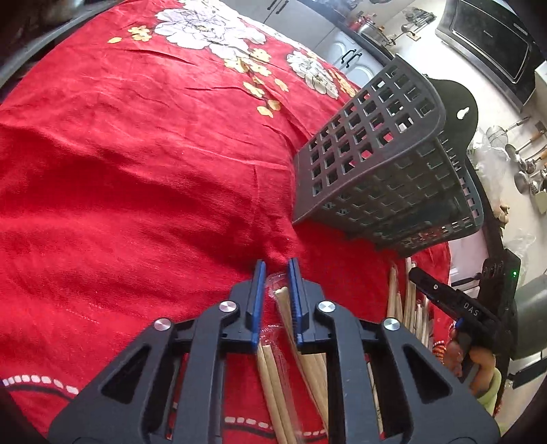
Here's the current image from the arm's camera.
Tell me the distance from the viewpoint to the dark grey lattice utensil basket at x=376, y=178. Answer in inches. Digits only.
4.0
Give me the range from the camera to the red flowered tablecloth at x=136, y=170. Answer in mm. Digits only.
89
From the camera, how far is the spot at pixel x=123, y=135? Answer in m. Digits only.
0.089
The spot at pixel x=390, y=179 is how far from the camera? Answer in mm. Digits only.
102
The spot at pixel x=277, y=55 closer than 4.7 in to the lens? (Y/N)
N
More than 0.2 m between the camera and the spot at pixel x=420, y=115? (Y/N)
N
